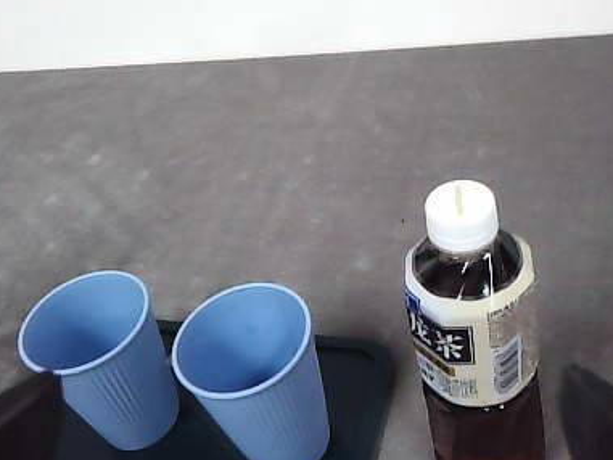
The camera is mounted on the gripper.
3D dist the white cap @ (x=460, y=206) to the bottle @ (x=470, y=271): 3 cm
width across the white cap @ (x=460, y=206): 3 cm
camera-to-white cap @ (x=460, y=206) distance: 31 cm
lens-to-bottle @ (x=470, y=271) distance: 32 cm
